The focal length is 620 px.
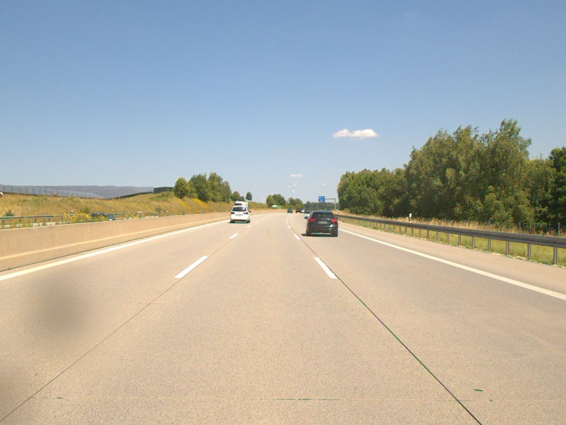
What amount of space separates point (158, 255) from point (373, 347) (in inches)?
533

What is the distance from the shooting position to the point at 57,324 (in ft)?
26.7

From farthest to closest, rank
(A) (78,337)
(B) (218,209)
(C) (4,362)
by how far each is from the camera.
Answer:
(B) (218,209) → (A) (78,337) → (C) (4,362)

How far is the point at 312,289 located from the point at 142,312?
3.77 meters

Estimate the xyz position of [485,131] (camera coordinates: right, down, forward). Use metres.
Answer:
(21.86, -8.30, 67.22)

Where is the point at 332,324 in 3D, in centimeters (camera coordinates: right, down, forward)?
(66, 141, 827)

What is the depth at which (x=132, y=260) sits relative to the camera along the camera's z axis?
17.8 metres

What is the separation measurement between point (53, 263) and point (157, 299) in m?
7.31

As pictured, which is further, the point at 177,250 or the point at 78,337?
the point at 177,250

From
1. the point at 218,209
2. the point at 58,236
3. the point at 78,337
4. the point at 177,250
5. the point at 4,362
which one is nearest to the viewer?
the point at 4,362

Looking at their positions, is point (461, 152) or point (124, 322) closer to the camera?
point (124, 322)

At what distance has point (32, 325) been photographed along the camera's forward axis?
26.3ft

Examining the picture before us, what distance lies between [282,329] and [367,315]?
1.69 m

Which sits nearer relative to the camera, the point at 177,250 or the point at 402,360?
the point at 402,360

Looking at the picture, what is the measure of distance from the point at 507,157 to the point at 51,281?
197ft

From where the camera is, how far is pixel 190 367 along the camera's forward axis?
601cm

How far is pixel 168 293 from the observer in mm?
11009

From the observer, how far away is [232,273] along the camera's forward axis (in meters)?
14.4

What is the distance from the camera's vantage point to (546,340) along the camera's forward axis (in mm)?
7271

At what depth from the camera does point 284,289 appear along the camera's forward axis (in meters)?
11.7

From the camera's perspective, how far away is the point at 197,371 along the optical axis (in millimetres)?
5879

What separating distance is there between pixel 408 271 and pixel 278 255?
5.65 m

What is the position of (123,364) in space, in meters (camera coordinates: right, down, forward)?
(-1.55, 1.40, 6.09)
